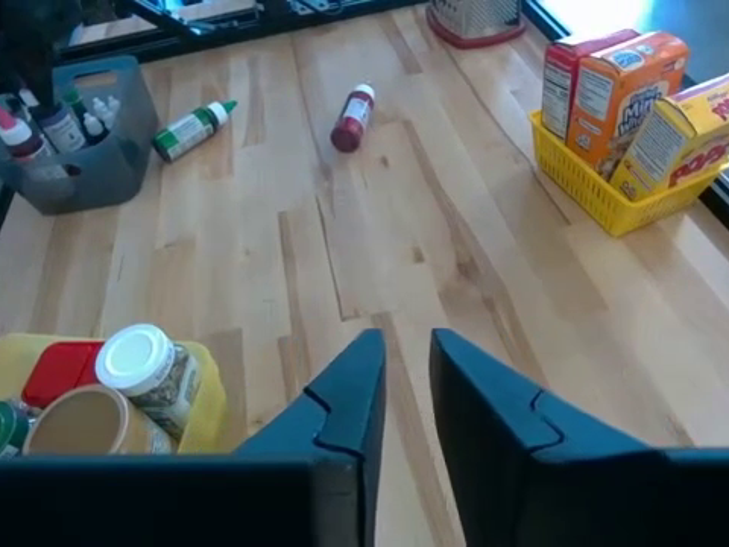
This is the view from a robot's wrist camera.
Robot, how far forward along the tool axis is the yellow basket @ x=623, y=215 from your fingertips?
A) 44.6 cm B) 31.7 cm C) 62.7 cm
B) 31.7 cm
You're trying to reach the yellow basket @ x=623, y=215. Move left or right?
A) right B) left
A) right
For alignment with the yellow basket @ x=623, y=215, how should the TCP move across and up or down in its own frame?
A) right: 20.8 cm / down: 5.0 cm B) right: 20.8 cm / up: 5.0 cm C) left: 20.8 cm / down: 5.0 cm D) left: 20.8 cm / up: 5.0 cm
A) right: 20.8 cm / down: 5.0 cm
